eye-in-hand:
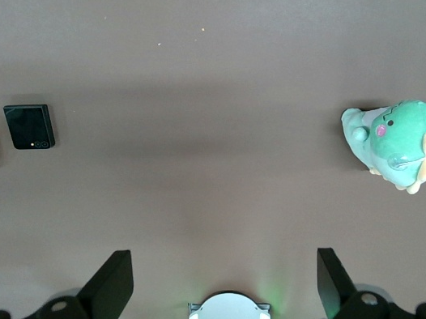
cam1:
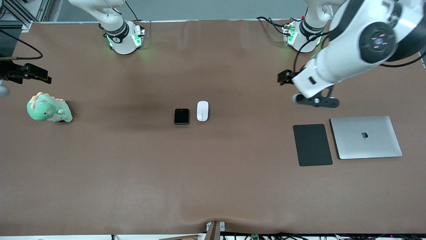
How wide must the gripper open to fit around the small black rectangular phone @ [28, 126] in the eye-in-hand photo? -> 76mm
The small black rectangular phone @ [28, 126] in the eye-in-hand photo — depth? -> 572mm
